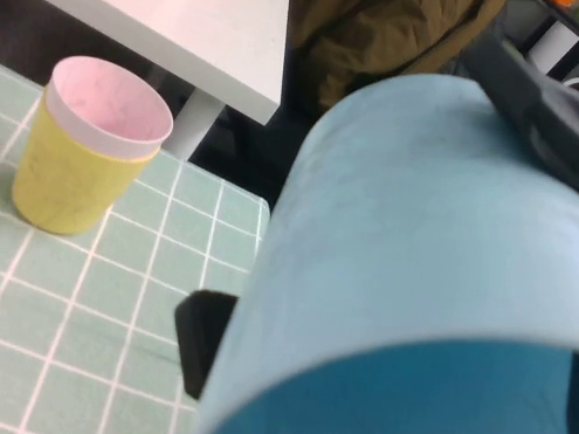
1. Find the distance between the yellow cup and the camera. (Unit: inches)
Roughly 16.5 inches
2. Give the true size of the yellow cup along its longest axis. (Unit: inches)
Roughly 4.6 inches
